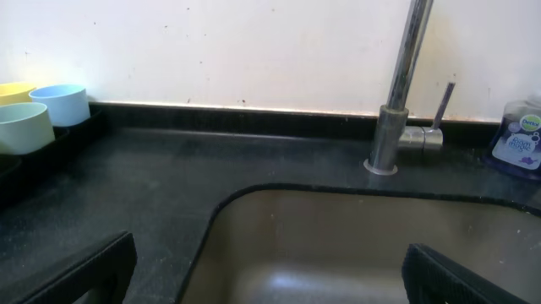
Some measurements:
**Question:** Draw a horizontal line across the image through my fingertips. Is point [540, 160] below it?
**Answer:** No.

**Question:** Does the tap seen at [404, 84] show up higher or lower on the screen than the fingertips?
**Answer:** The tap seen at [404, 84] is higher in the photo.

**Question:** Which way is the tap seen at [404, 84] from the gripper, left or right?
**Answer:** My answer: right.

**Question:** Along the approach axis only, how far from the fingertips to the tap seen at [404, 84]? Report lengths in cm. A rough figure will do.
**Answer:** 30 centimetres in the pointing direction.

